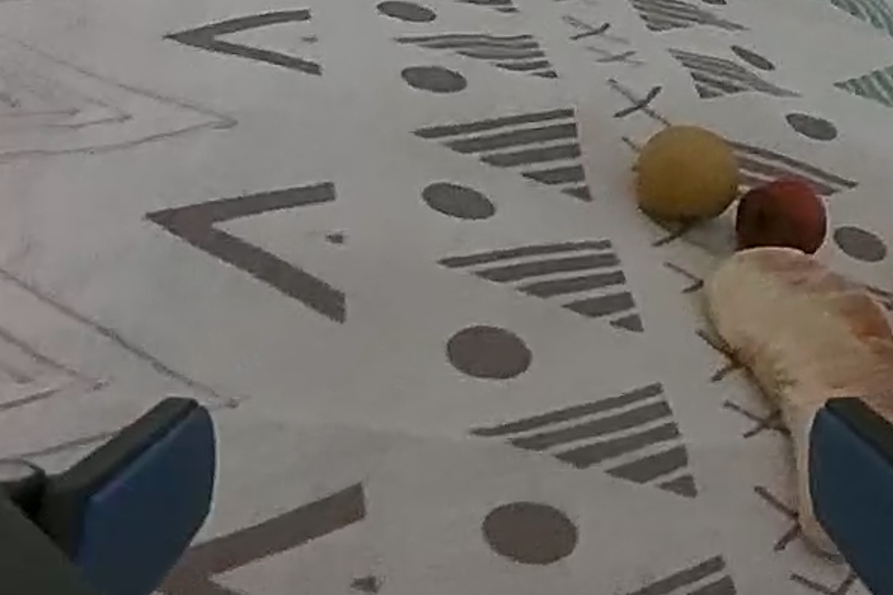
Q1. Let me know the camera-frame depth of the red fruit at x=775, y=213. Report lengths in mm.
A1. 295 mm.

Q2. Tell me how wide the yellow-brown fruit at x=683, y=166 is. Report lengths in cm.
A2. 2.7 cm.

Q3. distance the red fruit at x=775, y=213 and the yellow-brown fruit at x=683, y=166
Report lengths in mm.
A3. 28 mm.

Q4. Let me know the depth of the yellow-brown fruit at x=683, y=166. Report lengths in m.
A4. 0.297 m.

